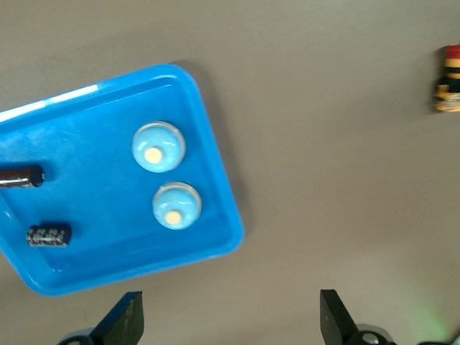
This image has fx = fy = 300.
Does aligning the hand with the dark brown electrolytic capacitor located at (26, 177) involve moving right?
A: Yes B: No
B
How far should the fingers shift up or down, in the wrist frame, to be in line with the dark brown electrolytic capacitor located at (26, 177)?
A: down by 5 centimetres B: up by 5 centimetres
B
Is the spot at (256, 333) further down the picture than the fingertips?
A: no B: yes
B
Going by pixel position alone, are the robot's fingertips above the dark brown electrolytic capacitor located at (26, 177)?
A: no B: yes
A
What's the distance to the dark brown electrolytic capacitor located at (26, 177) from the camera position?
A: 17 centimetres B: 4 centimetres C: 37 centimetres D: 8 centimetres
C
